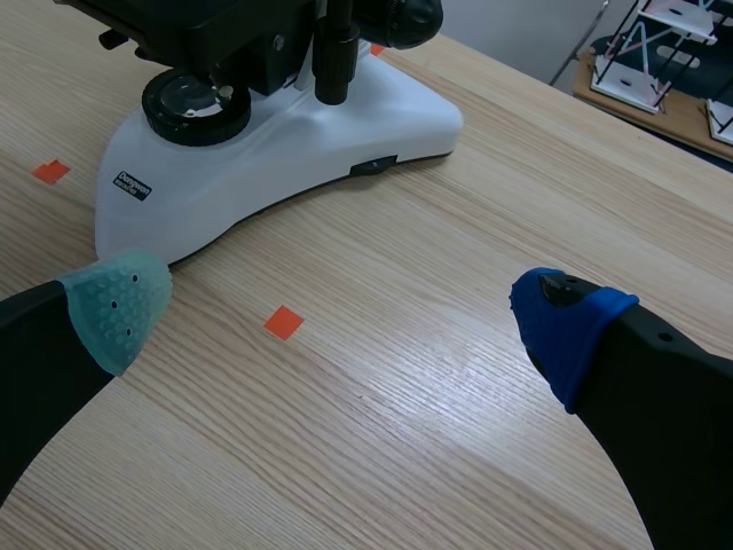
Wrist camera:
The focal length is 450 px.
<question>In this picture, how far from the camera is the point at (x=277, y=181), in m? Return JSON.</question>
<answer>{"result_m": 0.315}</answer>
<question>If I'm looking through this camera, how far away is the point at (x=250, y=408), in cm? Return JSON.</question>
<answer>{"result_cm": 27.1}</answer>
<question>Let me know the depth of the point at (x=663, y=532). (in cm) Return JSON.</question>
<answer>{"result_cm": 7.2}</answer>
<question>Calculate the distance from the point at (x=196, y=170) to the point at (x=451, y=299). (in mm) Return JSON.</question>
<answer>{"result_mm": 195}</answer>
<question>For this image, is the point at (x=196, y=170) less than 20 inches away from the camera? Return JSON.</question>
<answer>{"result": true}</answer>
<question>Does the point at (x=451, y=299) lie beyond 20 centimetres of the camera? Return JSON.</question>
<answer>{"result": true}</answer>
